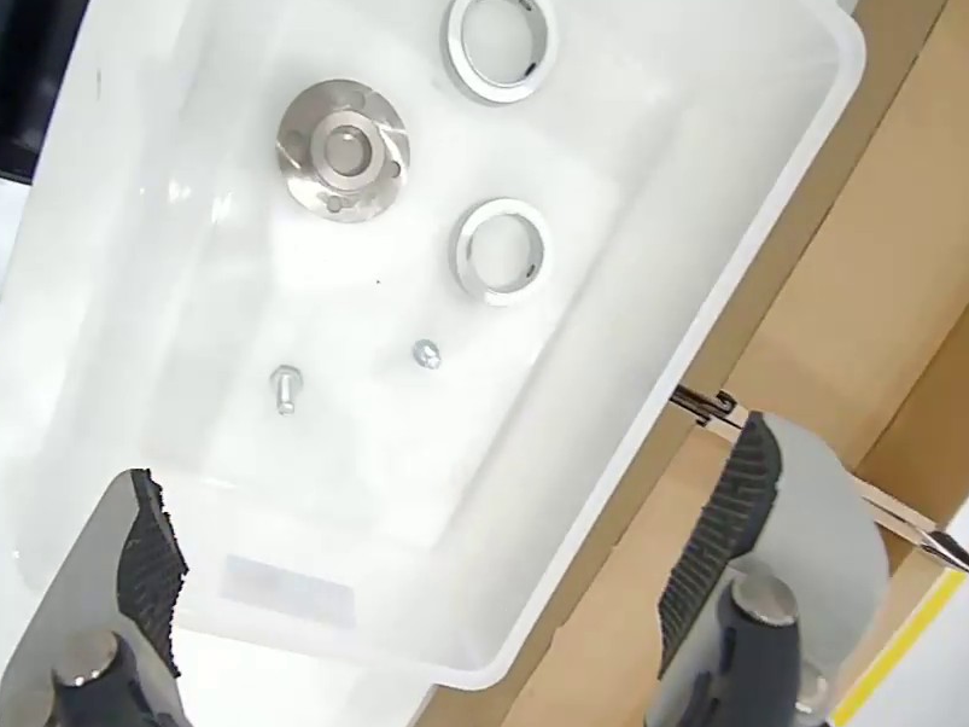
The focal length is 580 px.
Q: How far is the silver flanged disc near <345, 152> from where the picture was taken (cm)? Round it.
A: 24
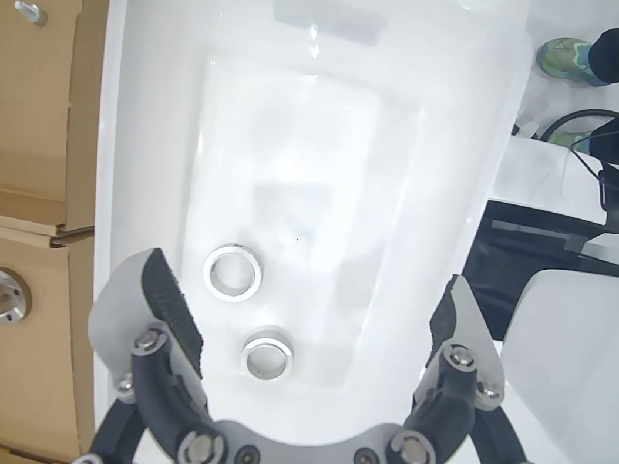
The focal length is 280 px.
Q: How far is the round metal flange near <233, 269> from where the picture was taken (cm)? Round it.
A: 25
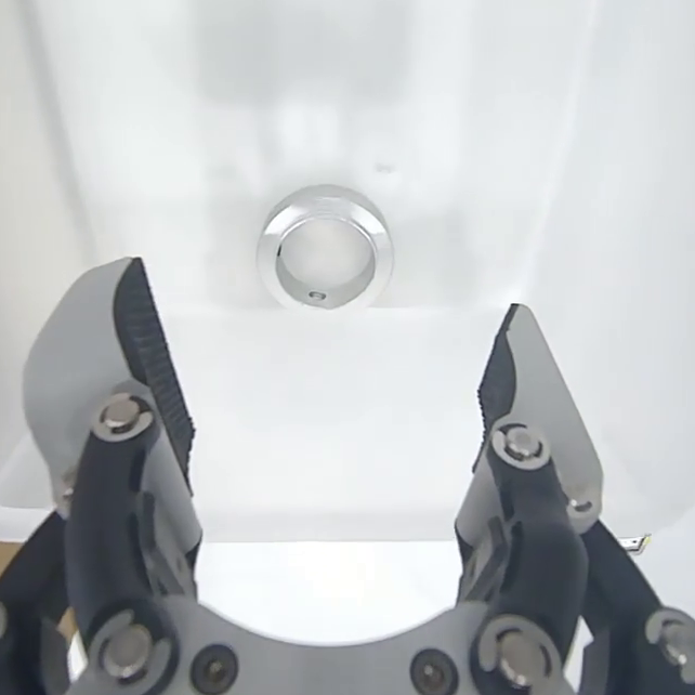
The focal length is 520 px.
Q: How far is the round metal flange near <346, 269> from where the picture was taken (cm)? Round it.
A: 20
